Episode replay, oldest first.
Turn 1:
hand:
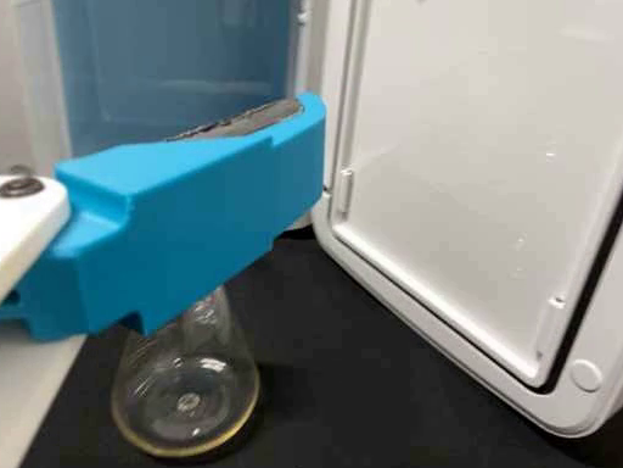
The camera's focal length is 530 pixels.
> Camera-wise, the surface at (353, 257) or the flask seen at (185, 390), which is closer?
Pretty sure it's the flask seen at (185, 390).
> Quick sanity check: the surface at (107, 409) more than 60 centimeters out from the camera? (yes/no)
no
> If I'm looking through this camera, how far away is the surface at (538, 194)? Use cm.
Roughly 27.8 centimeters.
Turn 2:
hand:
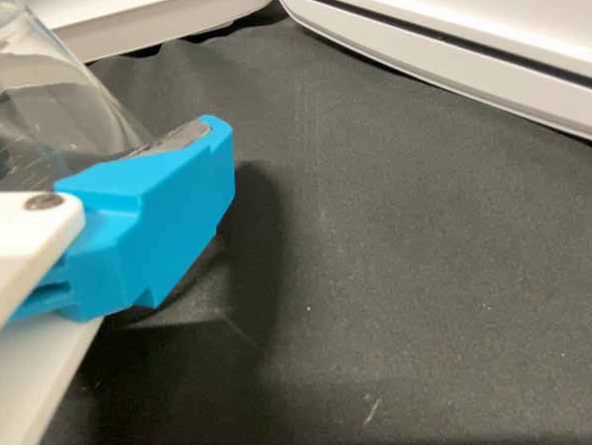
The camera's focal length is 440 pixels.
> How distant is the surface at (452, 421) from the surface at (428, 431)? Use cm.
Somewhere around 0.8 centimeters.
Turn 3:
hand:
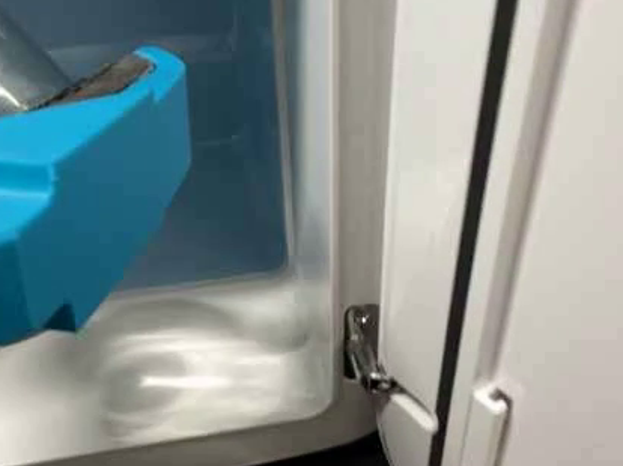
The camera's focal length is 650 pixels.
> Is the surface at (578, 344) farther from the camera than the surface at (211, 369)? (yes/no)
no
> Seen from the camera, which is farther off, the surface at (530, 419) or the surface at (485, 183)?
The surface at (530, 419) is further away.
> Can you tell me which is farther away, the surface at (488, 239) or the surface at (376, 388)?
the surface at (376, 388)
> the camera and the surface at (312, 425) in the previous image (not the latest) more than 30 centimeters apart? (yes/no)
no
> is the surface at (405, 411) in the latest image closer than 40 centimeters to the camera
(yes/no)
yes
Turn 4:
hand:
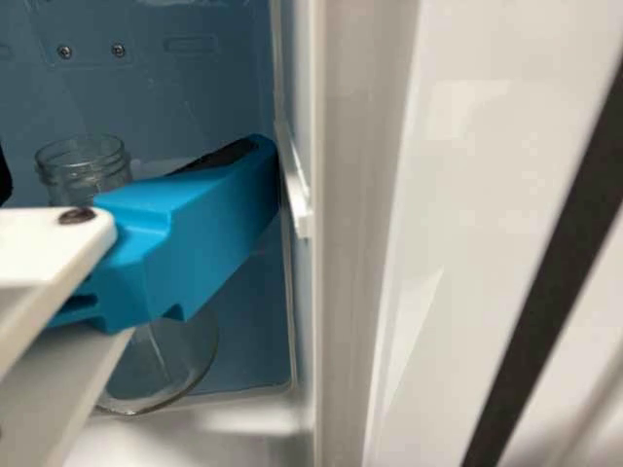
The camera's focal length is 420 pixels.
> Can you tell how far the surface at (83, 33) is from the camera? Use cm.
The depth is 24.2 centimeters.
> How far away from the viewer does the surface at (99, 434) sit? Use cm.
It's about 22.2 centimeters away.
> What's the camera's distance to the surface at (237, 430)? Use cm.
22.1 centimeters from the camera.
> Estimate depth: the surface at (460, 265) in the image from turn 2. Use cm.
Roughly 15.9 centimeters.
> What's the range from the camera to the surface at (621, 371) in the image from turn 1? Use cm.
The surface at (621, 371) in the image from turn 1 sits about 26.3 centimeters away.
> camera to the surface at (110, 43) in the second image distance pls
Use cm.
I'd estimate 29.4 centimeters.
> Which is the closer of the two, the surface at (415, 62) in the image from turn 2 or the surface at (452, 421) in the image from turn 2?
The surface at (452, 421) in the image from turn 2 is the nearer one.
